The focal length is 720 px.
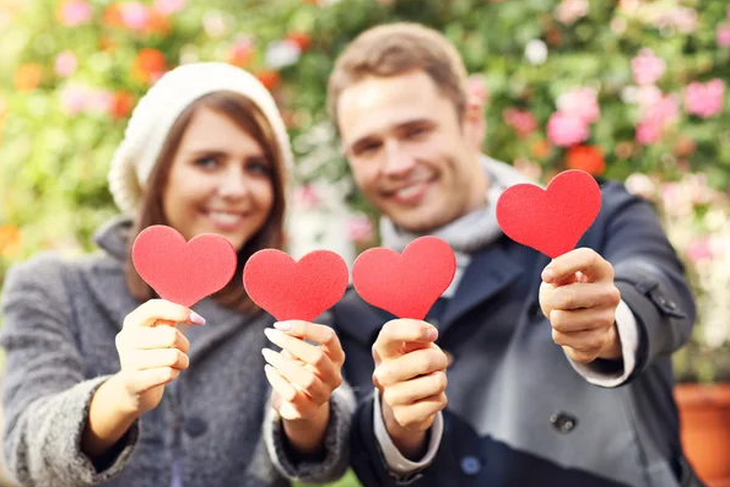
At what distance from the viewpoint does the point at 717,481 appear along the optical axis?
8.77ft

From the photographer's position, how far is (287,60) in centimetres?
266

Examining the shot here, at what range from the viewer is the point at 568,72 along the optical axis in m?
2.41

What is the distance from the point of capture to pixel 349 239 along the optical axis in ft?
9.77

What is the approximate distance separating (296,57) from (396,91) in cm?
117

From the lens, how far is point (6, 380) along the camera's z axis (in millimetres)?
1298

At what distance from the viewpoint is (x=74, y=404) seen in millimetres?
1104

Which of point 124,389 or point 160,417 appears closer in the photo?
point 124,389

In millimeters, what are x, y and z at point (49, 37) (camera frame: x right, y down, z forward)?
(-1388, -907, 3170)

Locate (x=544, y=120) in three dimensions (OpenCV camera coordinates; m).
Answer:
(0.62, -0.42, 2.49)

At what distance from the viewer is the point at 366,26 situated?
2616 mm

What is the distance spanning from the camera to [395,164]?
5.18 ft

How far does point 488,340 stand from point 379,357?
0.45m

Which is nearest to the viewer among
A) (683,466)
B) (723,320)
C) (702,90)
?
(683,466)

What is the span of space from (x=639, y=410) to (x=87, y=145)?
7.72ft

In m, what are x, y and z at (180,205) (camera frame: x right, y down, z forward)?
(-0.38, -0.08, 1.48)

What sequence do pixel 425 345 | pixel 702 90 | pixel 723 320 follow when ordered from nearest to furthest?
1. pixel 425 345
2. pixel 702 90
3. pixel 723 320

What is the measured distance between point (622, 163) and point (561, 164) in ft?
0.69

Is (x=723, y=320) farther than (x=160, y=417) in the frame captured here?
Yes

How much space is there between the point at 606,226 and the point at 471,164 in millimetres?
355

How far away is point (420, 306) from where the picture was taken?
1019 mm

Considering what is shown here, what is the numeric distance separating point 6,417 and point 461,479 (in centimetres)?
82

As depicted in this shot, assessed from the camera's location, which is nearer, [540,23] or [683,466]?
[683,466]
